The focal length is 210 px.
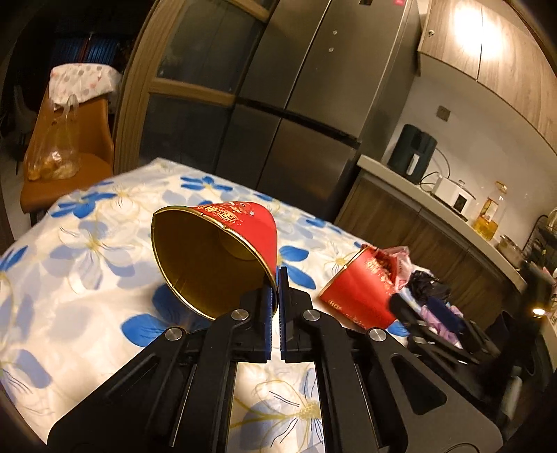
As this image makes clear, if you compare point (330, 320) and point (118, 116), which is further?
point (118, 116)

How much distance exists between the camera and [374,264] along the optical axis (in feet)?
0.702

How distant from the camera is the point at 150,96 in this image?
700 millimetres

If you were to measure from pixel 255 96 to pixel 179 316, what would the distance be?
105.7 cm

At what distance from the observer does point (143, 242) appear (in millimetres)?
198

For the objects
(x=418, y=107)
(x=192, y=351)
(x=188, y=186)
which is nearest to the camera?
(x=192, y=351)

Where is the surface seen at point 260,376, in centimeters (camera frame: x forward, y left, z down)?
(13.2, 1.2, 11.8)

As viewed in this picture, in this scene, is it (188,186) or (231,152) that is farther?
(231,152)

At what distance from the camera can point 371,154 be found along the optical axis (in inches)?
38.09

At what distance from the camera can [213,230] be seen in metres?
0.165

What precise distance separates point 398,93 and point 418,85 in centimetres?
43.9

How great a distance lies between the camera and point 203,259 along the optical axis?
0.152 metres

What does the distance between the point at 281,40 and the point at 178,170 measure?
89.9cm

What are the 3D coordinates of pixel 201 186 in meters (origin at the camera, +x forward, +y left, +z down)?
(0.371, 0.138, -0.065)

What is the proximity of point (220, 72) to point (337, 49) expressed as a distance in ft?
2.097

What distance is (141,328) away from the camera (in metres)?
0.122

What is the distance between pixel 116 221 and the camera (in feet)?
0.657
